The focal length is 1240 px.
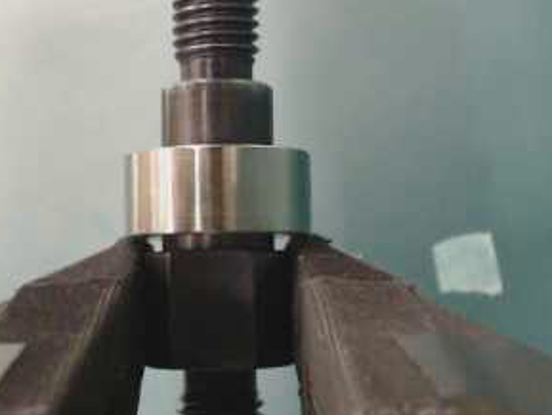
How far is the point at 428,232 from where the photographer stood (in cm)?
20.4

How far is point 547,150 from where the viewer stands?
0.205 m

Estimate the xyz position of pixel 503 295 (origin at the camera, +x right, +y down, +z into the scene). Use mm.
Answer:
(36, 14, 199)

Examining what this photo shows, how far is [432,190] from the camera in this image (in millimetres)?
206

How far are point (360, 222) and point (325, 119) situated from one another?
2.0cm

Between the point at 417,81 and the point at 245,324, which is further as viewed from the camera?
the point at 417,81

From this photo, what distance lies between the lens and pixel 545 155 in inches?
8.06

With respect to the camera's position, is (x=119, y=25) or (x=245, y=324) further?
(x=119, y=25)

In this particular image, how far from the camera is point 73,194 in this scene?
0.218 metres

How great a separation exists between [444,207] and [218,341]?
0.067 metres

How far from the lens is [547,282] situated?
0.199 m

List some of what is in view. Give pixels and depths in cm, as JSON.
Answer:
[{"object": "shaft", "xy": [216, 106], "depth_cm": 15.5}, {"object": "washer", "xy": [216, 190], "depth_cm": 15.1}]

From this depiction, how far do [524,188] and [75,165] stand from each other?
78 millimetres

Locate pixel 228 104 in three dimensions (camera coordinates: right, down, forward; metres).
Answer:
(-0.006, -0.013, 0.155)

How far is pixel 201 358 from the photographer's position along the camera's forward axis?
15.0cm

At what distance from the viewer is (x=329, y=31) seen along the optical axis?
218mm
